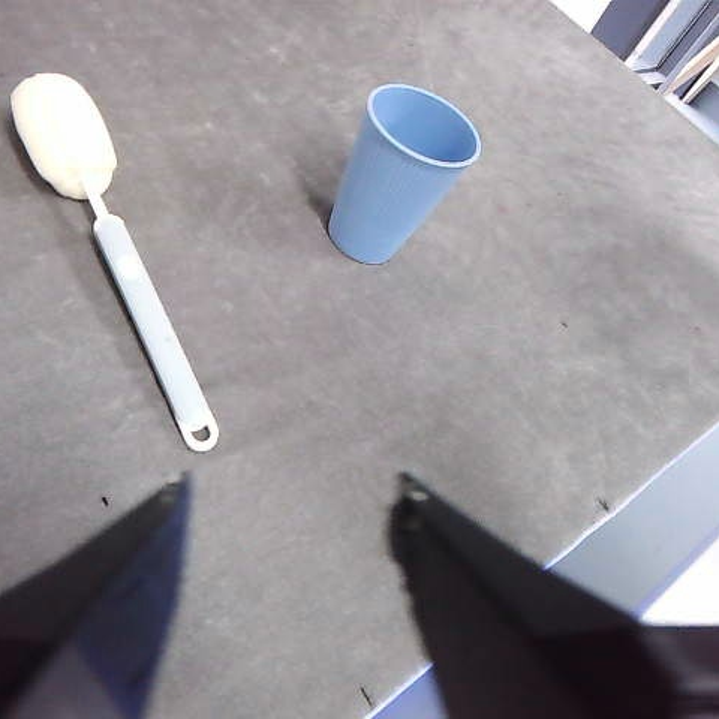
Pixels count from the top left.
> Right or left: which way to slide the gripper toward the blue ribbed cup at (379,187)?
right
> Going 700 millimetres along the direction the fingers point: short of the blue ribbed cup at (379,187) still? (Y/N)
N
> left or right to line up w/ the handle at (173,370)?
left
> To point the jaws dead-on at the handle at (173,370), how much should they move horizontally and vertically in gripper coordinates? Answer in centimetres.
left: 6.8, then down: 6.7
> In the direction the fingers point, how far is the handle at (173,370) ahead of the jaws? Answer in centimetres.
24.1
